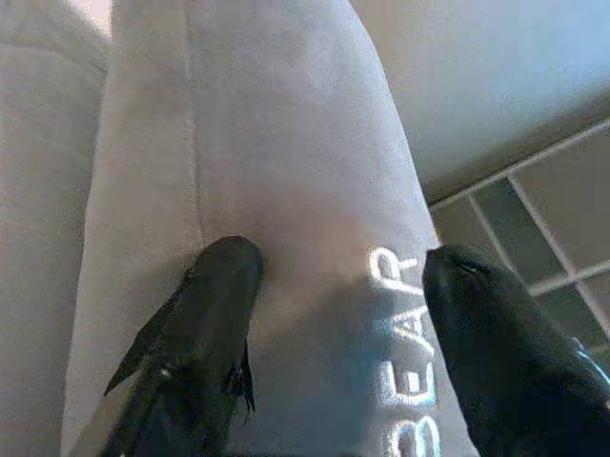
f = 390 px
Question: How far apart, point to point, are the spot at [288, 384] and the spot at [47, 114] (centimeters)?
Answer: 21.3 cm

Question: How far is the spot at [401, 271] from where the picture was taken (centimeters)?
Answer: 12.6 cm

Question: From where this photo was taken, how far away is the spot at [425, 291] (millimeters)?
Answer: 96 mm

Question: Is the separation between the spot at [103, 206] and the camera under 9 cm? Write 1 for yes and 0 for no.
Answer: 0

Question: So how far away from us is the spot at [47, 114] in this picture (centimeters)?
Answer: 22.0 cm

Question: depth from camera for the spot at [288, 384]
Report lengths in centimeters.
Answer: 9.9 cm

